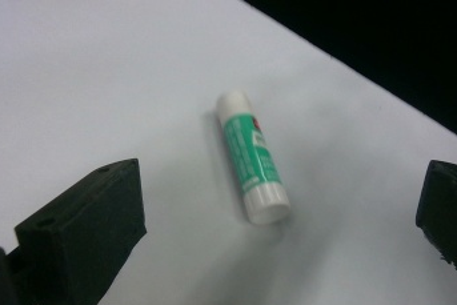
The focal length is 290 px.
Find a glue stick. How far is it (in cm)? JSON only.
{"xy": [252, 156], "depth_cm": 17.5}
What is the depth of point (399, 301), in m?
0.17
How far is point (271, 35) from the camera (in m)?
0.34
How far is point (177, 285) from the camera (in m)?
0.14
